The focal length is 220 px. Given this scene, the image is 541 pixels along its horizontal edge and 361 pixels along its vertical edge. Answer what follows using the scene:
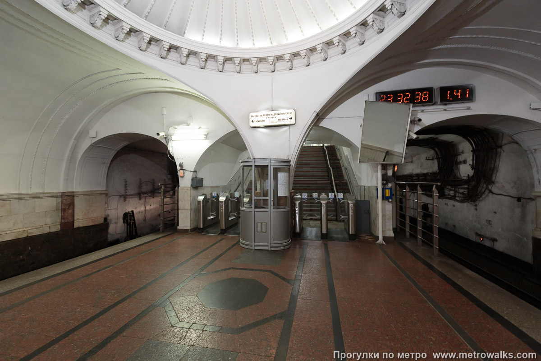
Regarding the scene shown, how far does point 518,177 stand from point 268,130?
7962 millimetres

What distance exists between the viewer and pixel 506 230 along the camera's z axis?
7.19m

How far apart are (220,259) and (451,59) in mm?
7300

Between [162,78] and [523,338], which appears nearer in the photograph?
[523,338]

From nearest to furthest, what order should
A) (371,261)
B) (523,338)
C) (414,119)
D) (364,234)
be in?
(523,338) → (371,261) → (414,119) → (364,234)

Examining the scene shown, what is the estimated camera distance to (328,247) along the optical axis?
5836 mm

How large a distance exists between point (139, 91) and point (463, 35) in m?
8.47

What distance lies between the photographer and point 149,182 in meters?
12.2

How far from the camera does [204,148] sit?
743 centimetres

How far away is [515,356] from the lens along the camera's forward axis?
2154 mm

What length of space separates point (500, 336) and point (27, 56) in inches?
357

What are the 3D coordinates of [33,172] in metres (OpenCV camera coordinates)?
(-7.04, -0.25, 6.46)

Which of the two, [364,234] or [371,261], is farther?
[364,234]

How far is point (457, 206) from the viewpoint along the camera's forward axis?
9.58 m

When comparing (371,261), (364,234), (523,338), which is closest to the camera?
(523,338)

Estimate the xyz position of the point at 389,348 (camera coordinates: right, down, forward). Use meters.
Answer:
(1.24, 1.74, 2.26)

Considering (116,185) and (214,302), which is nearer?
(214,302)

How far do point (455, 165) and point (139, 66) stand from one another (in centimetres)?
1241

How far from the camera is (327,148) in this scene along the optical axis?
1466cm

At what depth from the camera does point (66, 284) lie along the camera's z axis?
3771 mm

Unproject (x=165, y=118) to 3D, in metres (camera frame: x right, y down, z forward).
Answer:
(-3.63, -2.12, 7.50)

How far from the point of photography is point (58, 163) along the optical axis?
7.14m

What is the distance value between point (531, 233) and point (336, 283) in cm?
705
